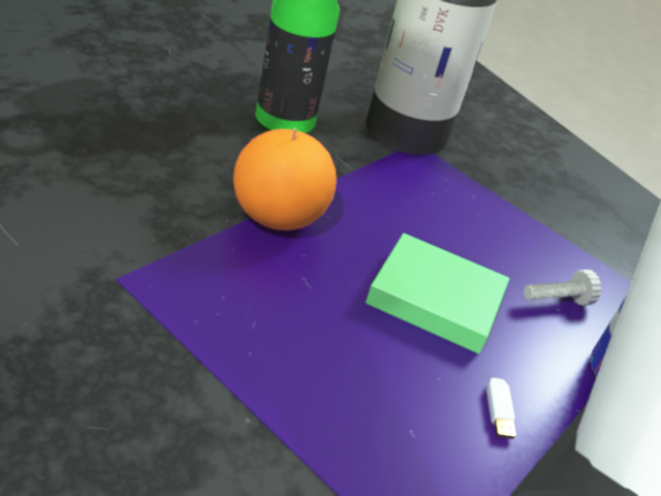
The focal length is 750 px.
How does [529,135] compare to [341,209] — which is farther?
[529,135]

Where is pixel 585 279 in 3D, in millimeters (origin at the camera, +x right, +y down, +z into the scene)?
(207, 26, 610)

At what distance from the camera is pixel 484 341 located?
54.4 centimetres

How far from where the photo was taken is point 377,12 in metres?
1.011

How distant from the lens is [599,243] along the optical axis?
69.7 centimetres

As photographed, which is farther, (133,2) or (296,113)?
(133,2)

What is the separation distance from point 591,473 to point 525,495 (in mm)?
23

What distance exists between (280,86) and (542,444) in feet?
1.297

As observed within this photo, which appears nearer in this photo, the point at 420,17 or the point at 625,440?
the point at 625,440

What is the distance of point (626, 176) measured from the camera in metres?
0.805

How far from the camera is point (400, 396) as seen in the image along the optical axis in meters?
0.508

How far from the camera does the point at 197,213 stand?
2.017 ft

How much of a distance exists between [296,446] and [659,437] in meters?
0.276

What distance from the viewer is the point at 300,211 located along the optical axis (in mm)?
578

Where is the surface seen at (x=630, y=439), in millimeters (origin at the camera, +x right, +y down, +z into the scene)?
(91, 58, 228)

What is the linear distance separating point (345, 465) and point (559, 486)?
0.233 m

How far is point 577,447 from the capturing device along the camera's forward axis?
257mm
